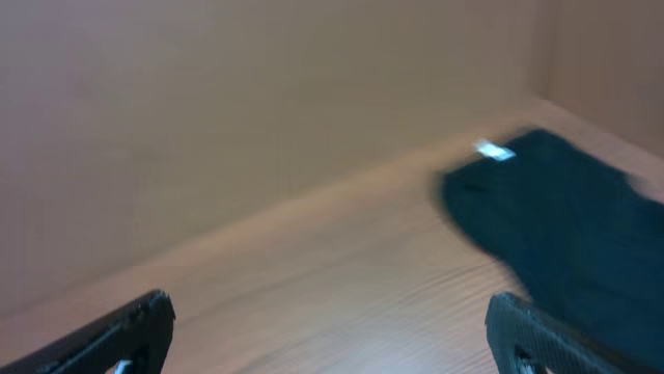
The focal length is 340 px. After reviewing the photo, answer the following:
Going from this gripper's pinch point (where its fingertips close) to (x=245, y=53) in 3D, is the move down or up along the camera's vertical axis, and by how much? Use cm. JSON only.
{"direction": "up", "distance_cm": 20.7}

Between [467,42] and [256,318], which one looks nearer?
[256,318]

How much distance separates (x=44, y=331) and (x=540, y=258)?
74.1 cm

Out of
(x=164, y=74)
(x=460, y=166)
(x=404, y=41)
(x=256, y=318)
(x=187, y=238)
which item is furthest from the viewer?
(x=187, y=238)

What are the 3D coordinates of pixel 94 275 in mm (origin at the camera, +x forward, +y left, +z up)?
(581, 408, -157)

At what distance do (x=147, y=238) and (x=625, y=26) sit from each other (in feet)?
2.529

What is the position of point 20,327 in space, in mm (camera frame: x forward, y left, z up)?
(556, 514, -236)

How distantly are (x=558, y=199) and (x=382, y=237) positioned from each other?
9.76 inches

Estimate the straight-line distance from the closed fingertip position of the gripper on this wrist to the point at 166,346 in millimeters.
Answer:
46

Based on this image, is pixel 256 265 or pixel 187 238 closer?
pixel 256 265

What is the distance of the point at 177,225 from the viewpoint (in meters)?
0.574

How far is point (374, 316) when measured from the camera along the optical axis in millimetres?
415

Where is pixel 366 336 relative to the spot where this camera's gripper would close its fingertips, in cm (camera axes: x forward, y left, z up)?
(30.4, -4.5, -14.4)

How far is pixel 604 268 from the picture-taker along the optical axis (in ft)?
1.251

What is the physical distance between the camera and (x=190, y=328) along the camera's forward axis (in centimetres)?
47.0

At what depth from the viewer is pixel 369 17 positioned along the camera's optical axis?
0.457 metres

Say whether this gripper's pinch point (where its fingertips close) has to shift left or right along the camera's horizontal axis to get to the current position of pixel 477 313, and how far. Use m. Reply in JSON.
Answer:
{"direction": "right", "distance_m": 0.171}

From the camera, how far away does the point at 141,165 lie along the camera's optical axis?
48.9 centimetres

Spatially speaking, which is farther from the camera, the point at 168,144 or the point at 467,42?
the point at 467,42

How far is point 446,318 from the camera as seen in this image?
390 millimetres

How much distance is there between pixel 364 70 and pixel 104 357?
49.2 centimetres

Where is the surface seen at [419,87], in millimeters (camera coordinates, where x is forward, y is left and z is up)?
(549, -148, 160)

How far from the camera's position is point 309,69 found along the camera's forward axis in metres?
0.477

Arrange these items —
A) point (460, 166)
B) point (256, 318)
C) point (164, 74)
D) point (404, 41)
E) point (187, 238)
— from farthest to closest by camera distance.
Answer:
1. point (187, 238)
2. point (460, 166)
3. point (404, 41)
4. point (256, 318)
5. point (164, 74)

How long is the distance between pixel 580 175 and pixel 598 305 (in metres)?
0.203

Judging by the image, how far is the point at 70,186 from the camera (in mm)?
472

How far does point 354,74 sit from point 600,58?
1.185ft
